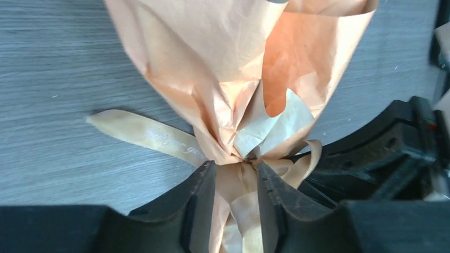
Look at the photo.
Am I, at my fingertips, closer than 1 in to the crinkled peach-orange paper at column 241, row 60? No
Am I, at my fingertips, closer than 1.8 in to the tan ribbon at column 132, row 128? No
